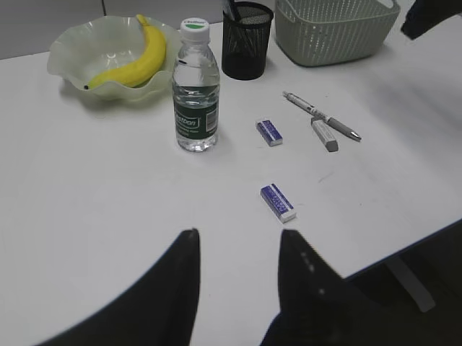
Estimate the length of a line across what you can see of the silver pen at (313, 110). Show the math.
Actual size ≈ 14.7 cm
Edge pixels: (283, 92), (360, 139)
Size in pixels = sqrt((360 - 283)^2 + (139 - 92)^2) = 90 px
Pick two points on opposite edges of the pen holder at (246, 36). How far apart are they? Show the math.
Actual size ≈ 7.3 cm
Edge pixels: (223, 37), (267, 44)
Size in pixels = sqrt((267 - 223)^2 + (44 - 37)^2) = 45 px
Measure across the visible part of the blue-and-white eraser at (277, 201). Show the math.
Actual size ≈ 5.1 cm
Edge pixels: (265, 186), (290, 219)
Size in pixels = sqrt((290 - 265)^2 + (219 - 186)^2) = 41 px
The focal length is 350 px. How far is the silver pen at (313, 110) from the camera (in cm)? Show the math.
Distance = focal length * actual size / size in pixels = 350 * 14.7 / 90 = 57.2 cm
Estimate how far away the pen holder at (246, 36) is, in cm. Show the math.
Distance = focal length * actual size / size in pixels = 350 * 7.3 / 45 = 56.8 cm
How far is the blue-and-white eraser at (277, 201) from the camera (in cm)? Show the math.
Distance = focal length * actual size / size in pixels = 350 * 5.1 / 41 = 43.5 cm
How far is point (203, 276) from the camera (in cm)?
36.7
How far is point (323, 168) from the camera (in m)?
0.482
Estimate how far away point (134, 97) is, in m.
0.538
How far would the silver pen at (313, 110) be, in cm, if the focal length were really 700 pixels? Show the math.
Distance = focal length * actual size / size in pixels = 700 * 14.7 / 90 = 114.3 cm
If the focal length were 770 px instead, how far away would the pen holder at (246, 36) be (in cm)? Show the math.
Distance = focal length * actual size / size in pixels = 770 * 7.3 / 45 = 124.9 cm
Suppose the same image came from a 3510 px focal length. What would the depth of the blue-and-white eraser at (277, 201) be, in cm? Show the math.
Distance = focal length * actual size / size in pixels = 3510 * 5.1 / 41 = 436.6 cm
